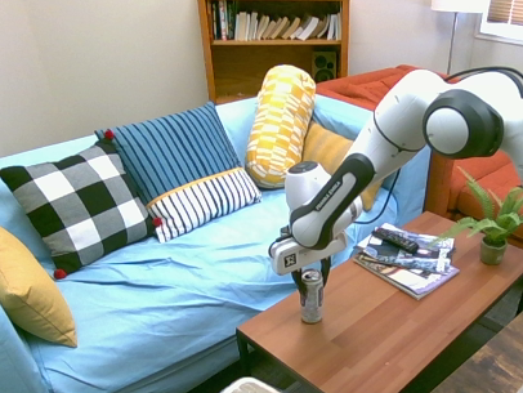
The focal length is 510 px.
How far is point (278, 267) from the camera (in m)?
1.195
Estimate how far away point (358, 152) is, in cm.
91.7
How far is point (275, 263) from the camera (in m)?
1.197
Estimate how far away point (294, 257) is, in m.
1.206
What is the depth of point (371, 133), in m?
0.907
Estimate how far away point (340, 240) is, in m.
1.261
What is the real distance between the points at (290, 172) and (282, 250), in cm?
18.4
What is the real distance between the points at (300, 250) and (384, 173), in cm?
35.3
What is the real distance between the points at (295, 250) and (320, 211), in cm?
22.2
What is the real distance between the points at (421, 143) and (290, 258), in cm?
44.7
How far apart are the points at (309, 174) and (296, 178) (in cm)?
2.9
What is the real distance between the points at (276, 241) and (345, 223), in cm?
19.0
